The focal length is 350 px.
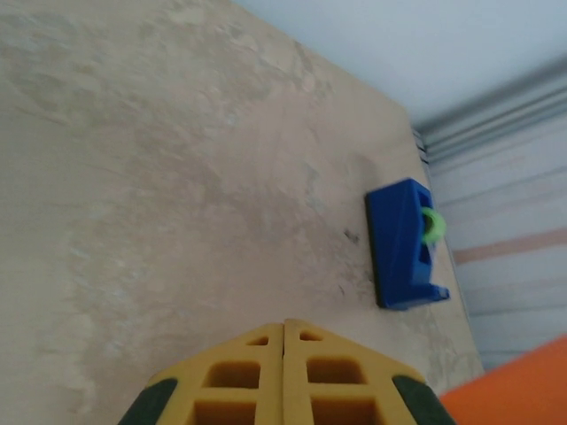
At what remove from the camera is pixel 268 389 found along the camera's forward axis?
6.1cm

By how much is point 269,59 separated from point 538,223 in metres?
0.593

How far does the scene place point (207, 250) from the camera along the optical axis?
0.855ft

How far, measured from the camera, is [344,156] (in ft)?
1.500

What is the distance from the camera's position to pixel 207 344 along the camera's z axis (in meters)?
0.237

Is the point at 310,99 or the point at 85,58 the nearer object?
the point at 85,58

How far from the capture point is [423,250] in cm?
41.2

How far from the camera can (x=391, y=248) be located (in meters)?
0.415

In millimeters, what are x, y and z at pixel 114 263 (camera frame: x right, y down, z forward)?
(-101, 32, 209)

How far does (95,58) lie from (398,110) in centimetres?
56.8

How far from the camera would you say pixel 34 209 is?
0.614 feet

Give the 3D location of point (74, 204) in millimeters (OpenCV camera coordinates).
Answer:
(-121, -4, 203)

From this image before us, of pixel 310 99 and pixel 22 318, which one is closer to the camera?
pixel 22 318

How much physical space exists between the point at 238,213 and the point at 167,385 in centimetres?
23.4

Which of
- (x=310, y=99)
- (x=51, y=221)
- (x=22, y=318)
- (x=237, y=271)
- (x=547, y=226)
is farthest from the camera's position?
(x=547, y=226)

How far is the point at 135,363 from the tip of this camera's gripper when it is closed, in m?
0.147

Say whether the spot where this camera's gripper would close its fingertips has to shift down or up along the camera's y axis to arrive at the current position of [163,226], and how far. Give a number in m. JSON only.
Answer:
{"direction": "up", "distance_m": 0.023}

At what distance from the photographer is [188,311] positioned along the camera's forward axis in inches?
9.23

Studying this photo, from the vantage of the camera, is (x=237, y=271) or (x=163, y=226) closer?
(x=163, y=226)

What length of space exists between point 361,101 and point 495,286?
460mm

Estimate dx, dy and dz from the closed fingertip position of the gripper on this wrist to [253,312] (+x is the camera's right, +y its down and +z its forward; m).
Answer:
(-0.022, 0.047, 0.180)

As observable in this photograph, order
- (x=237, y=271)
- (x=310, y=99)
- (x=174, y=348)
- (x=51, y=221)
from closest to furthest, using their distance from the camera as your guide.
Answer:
(x=51, y=221)
(x=174, y=348)
(x=237, y=271)
(x=310, y=99)

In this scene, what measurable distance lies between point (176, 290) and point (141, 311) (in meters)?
0.027

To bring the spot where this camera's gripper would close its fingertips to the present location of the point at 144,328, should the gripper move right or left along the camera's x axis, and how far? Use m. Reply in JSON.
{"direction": "left", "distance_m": 0.083}

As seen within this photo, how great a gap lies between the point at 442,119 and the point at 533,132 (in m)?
0.179

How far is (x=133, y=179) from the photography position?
9.20 inches

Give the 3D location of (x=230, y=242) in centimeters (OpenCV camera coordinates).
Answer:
(-4.0, 2.6, 27.8)
